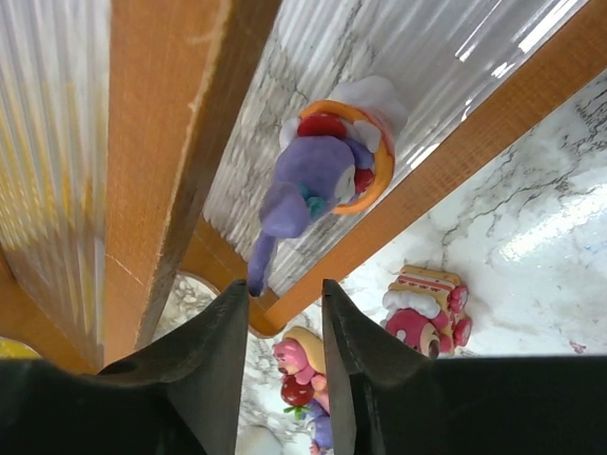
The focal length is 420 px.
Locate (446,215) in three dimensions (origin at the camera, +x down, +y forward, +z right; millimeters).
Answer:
(-7, 229, 79)

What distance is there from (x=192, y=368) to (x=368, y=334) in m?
0.039

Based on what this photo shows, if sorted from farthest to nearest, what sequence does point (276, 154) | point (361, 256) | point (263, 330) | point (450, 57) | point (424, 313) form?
point (263, 330)
point (276, 154)
point (361, 256)
point (424, 313)
point (450, 57)

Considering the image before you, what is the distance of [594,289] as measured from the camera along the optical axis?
0.198 metres

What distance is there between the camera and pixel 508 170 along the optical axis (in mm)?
195

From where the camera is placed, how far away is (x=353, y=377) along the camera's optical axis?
2.62 inches

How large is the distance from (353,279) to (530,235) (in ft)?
0.440

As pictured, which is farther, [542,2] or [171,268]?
[542,2]

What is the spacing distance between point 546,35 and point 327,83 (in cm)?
10.9

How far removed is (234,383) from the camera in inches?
4.51

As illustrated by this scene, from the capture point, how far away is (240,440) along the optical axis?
0.643 m

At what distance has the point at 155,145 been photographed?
6.6 centimetres

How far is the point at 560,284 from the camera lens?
0.208 metres

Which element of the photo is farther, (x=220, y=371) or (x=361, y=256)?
(x=361, y=256)

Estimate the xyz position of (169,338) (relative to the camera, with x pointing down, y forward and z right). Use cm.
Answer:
(2.5, 9.3, -3.0)

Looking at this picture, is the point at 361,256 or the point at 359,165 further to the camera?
the point at 361,256

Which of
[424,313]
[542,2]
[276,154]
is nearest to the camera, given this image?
[542,2]

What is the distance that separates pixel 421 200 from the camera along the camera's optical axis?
20.6cm

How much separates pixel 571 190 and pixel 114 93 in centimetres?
18.9

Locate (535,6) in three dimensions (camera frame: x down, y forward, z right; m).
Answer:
(-0.083, 0.156, 0.087)

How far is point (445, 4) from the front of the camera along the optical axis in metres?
0.175

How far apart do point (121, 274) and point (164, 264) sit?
2.6cm

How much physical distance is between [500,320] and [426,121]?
127mm
